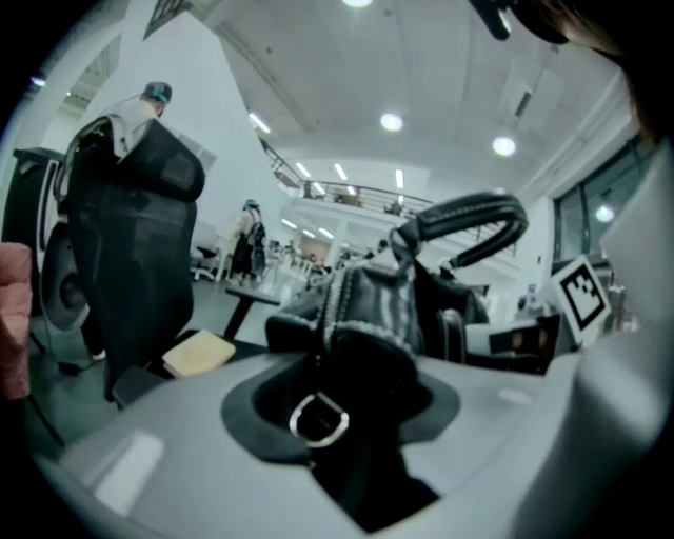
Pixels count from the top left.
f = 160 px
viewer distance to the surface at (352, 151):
522 cm
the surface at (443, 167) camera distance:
397 cm
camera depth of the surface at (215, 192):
197 cm
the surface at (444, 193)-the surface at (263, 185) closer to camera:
the surface at (263, 185)
